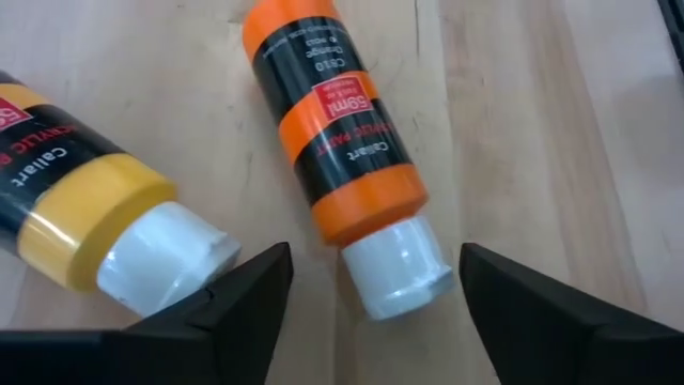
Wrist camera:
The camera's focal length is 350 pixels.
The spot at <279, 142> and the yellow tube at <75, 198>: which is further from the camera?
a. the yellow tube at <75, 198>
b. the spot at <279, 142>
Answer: b
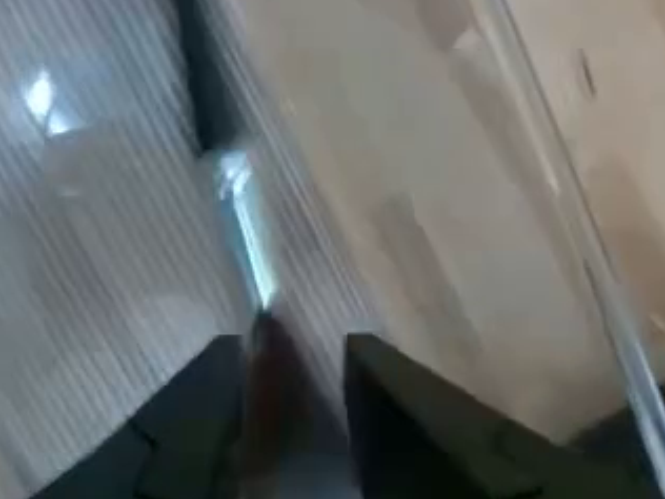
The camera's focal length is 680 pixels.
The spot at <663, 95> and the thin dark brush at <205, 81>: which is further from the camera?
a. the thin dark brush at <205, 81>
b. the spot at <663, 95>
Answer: b
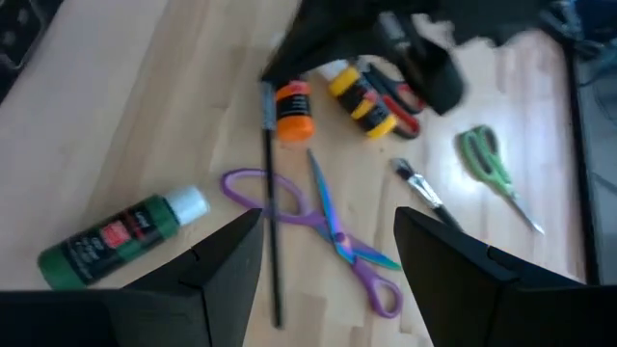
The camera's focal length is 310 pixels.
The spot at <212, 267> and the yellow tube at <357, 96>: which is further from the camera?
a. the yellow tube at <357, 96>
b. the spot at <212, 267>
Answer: a
